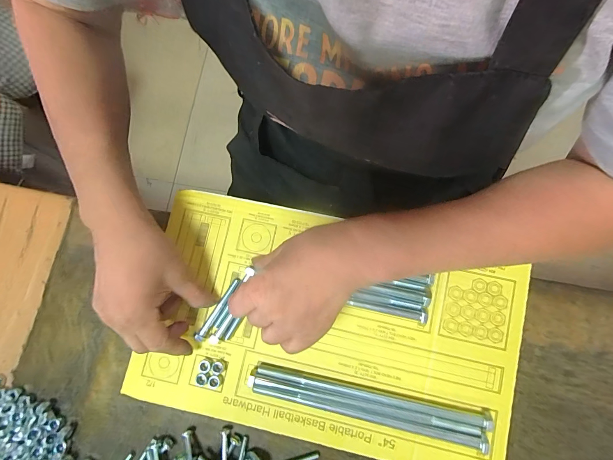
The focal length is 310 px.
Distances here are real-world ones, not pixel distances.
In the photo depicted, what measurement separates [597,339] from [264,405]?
0.318 m

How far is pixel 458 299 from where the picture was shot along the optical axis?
1.002ft

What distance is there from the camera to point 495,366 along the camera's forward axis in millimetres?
291

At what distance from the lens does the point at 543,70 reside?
0.475 feet

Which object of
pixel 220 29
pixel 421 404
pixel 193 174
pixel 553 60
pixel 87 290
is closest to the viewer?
pixel 553 60

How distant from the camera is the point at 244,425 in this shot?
0.298m

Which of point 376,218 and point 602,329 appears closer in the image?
point 376,218

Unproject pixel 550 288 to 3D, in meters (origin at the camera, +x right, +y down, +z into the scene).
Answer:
(0.244, 0.058, 0.307)

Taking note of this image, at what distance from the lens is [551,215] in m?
0.200

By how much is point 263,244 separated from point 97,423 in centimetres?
23.5

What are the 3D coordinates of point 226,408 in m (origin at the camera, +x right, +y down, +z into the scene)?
(-0.078, 0.174, 0.298)

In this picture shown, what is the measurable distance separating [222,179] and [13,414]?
846 millimetres

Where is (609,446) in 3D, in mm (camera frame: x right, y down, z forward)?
(264, 188, 267)

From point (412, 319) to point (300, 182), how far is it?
184 millimetres

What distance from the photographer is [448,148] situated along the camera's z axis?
198 mm

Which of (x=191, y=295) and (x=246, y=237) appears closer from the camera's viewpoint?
(x=191, y=295)

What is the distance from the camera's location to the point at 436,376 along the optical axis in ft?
0.957

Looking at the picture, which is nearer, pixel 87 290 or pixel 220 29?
pixel 220 29

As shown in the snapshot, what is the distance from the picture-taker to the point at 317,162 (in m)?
0.330

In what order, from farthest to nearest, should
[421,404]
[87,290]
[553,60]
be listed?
[87,290], [421,404], [553,60]

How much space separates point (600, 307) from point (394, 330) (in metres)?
0.194

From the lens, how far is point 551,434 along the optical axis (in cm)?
27.5

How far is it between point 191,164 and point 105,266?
0.877 meters
